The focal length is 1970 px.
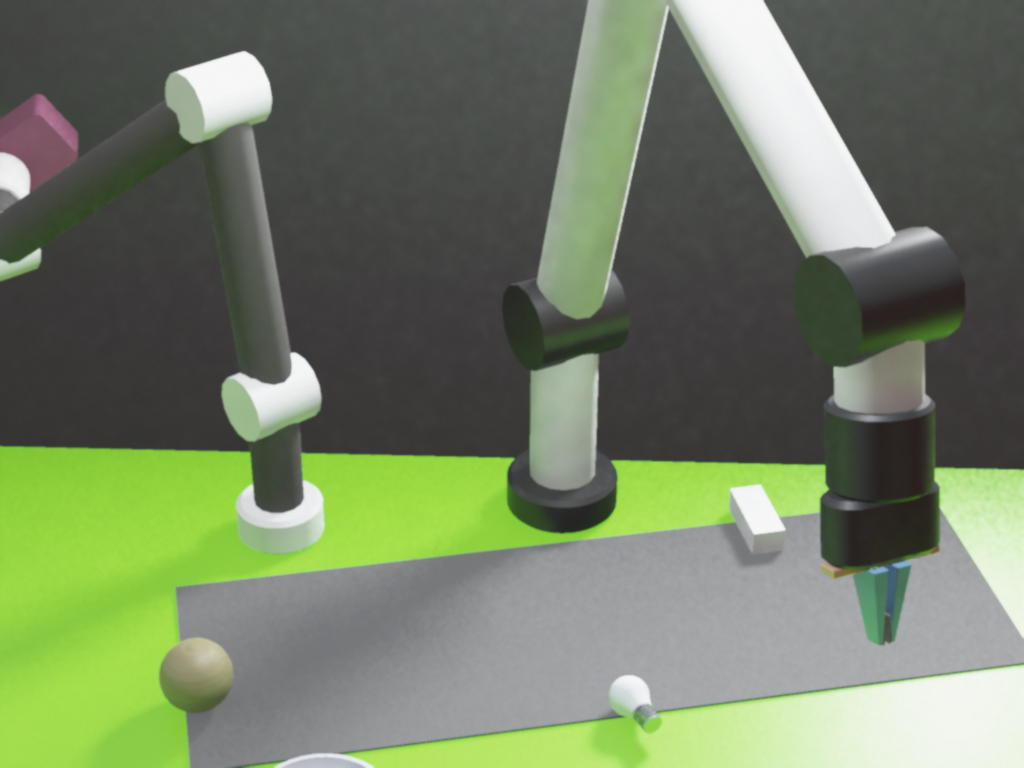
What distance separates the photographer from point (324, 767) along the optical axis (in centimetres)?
143.9

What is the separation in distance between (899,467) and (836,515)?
0.05m

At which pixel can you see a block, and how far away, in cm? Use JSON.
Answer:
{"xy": [756, 519], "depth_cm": 169.2}

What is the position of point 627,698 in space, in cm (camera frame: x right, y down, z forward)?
(8.8, 23.8, 149.5)

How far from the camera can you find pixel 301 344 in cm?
207.4

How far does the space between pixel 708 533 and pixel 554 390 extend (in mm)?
192

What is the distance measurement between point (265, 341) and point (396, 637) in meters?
0.26

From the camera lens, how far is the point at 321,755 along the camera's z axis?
143.7 cm

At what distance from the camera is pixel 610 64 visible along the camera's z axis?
142.9 cm

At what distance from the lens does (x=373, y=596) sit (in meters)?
1.64

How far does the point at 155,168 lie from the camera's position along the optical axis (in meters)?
1.57

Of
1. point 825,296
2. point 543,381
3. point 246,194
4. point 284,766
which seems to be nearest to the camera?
point 825,296

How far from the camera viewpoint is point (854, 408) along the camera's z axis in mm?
1268

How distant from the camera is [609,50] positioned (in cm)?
142.1

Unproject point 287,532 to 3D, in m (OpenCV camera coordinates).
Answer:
(-0.190, 0.126, 1.673)

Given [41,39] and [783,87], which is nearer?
[783,87]

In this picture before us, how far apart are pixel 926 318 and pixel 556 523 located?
0.54 m

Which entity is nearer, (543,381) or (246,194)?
(246,194)
